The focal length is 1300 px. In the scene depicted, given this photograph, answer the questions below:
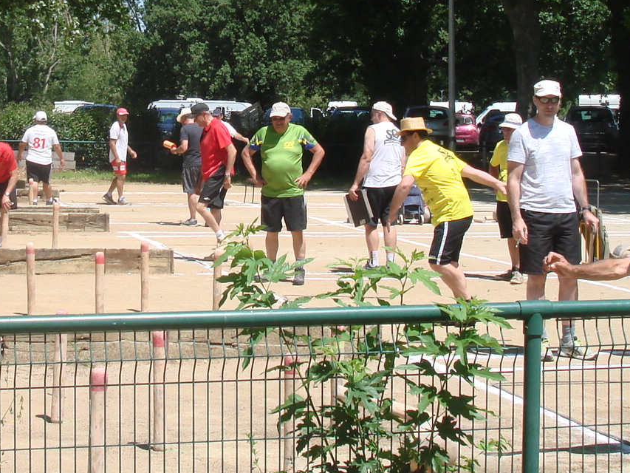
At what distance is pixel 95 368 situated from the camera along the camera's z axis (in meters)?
5.15

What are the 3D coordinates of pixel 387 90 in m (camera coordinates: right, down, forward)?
(2.10, -4.26, 37.98)

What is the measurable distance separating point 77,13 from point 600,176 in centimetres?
1435

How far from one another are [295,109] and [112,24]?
25247mm

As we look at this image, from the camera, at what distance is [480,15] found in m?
43.5

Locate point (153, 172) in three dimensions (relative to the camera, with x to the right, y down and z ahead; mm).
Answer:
(-4700, -1857, 37698)

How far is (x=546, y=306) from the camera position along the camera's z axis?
194 inches

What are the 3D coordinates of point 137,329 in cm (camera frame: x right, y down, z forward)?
(-61, 32, 446)

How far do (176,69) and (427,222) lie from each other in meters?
41.9

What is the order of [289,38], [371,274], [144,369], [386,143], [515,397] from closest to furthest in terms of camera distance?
[371,274]
[515,397]
[144,369]
[386,143]
[289,38]

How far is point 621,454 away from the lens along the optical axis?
17.6 feet

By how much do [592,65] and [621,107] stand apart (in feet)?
57.8

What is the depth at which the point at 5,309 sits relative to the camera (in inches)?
435

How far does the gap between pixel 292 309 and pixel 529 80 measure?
2914 cm

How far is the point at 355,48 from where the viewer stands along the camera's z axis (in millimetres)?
39526

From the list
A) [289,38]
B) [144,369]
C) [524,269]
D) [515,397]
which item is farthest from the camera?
[289,38]

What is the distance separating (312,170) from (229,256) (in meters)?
7.42

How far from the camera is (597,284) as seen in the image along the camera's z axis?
13383 mm

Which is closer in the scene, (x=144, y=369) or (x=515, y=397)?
(x=515, y=397)

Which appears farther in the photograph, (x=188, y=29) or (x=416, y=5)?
(x=188, y=29)

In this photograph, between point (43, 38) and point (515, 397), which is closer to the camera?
point (515, 397)

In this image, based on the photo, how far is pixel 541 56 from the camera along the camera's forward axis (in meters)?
45.6

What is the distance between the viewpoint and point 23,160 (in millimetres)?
23921
